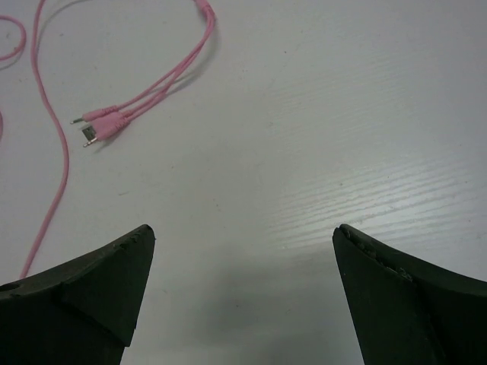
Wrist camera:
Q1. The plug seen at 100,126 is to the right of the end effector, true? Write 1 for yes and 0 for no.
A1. 0

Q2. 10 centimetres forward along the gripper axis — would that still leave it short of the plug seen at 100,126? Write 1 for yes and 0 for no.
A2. 1

